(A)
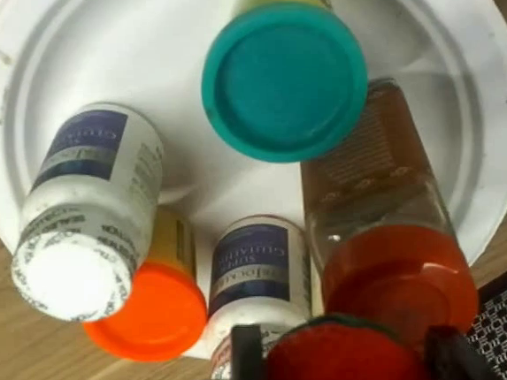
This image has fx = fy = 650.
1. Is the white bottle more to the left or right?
left
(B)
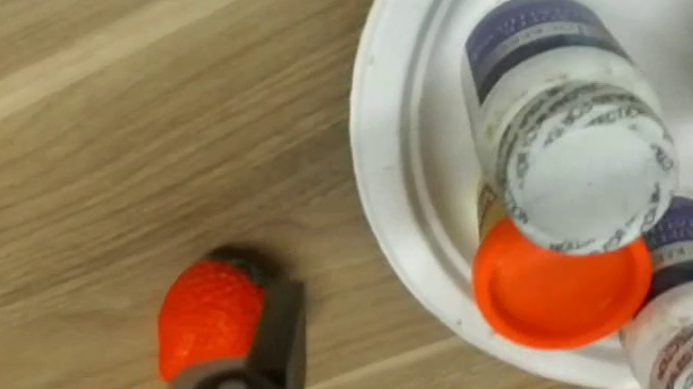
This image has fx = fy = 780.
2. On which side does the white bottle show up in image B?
right
